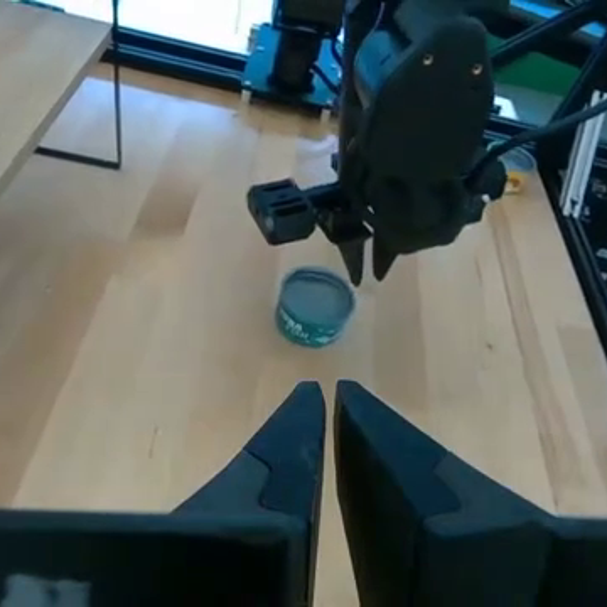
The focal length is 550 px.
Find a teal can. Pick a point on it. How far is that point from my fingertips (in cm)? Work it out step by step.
Where the fingertips would meet: pixel (323, 404), depth: about 11.0 cm
Teal can: pixel (314, 309), depth: about 46.0 cm
Ahead = object depth - fingertip depth = 46.0 - 11.0 = 35.0 cm
Right of the fingertips: about 2.5 cm
Down from the fingertips: about -1.9 cm
Straight-line distance = sqrt(ahead^2 + right^2 + down^2) = sqrt(35.0^2 + 2.5^2 + (-1.9)^2) = 35.1 cm
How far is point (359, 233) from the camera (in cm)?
39.4
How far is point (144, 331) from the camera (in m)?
0.443
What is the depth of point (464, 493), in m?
0.063
